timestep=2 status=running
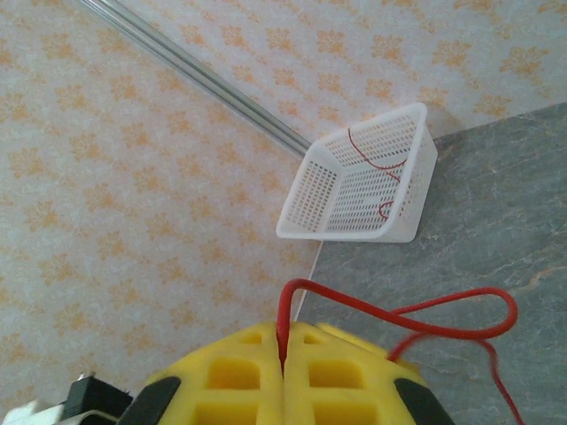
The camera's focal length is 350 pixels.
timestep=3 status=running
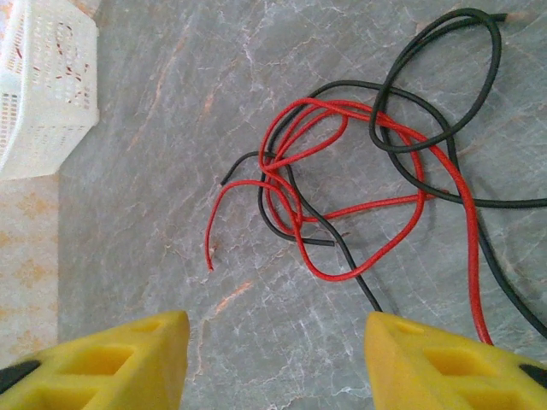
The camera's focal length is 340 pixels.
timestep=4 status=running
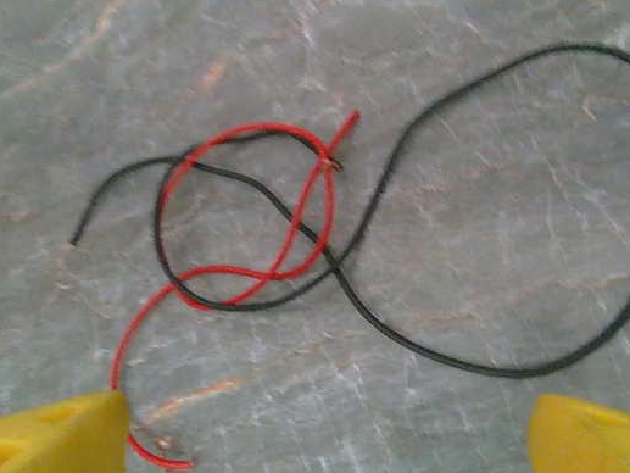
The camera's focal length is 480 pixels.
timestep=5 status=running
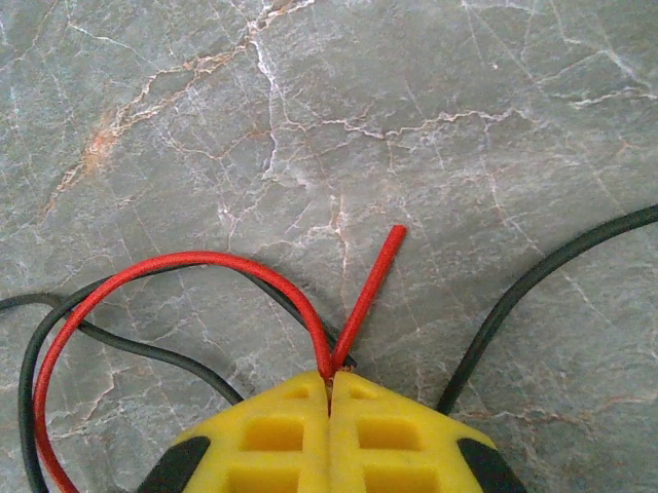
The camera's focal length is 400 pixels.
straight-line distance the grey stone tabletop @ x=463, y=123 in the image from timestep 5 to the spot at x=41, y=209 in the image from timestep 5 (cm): 13.8
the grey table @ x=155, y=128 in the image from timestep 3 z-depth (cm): 38.2
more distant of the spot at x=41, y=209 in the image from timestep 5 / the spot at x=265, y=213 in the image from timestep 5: spot at x=41, y=209 in the image from timestep 5
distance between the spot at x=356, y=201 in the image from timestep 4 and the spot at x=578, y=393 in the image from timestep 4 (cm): 11.5
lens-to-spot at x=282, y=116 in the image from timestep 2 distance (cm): 81.8
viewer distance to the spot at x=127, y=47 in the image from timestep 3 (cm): 46.1
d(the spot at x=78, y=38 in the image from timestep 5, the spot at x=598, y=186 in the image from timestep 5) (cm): 16.0
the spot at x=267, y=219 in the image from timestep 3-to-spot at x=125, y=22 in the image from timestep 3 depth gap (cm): 25.6
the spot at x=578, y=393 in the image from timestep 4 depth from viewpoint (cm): 16.5
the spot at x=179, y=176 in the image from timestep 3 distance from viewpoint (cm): 33.5
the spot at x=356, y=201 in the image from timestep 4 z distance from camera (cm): 21.7
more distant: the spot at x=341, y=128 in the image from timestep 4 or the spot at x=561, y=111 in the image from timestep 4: spot at x=341, y=128 in the image from timestep 4
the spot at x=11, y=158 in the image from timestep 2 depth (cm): 57.6
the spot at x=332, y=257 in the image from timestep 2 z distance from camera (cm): 76.2
